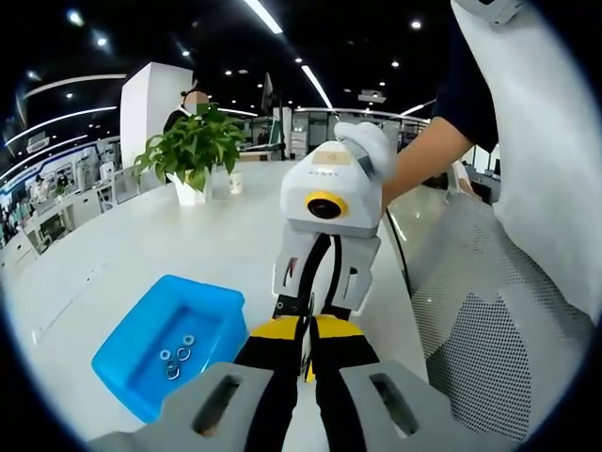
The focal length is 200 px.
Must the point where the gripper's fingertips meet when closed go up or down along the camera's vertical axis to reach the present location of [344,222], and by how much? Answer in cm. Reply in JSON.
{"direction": "up", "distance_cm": 6.2}

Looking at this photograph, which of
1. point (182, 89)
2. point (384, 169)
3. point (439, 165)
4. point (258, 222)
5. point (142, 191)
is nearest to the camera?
point (384, 169)

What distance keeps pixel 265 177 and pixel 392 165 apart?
95.0 centimetres

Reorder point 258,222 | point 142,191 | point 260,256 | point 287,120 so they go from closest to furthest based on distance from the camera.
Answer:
point 260,256 < point 258,222 < point 142,191 < point 287,120

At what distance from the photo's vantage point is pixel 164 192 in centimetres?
82.4

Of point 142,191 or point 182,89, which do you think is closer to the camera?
point 142,191

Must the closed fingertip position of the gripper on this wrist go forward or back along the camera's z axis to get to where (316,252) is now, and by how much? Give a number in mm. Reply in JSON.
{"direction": "forward", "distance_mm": 54}

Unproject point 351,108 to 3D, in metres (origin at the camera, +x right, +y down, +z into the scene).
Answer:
(1.332, -3.387, 4.872)

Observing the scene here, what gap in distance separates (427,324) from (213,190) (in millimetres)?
847

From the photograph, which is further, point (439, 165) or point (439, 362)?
point (439, 165)

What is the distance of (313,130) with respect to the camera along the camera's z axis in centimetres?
513.2

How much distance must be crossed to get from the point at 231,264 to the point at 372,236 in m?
0.252

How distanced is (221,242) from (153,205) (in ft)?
1.670

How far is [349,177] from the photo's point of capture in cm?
11.4

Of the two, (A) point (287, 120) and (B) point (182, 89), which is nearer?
(B) point (182, 89)

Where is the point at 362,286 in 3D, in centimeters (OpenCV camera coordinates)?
(4.4, 4.6, 14.4)

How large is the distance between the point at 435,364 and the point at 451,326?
51 millimetres

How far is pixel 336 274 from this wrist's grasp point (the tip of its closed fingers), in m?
0.049

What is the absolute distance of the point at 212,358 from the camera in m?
0.124

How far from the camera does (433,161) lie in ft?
0.690

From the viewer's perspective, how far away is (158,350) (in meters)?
0.148

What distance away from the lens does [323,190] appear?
0.387ft

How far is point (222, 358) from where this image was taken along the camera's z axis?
14.2cm

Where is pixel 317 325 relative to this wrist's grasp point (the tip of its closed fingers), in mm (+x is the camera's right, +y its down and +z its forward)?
(3, -6, -18)

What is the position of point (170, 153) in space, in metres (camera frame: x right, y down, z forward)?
(-0.408, -0.225, 0.473)

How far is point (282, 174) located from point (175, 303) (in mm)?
953

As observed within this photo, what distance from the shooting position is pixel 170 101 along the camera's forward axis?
2191 millimetres
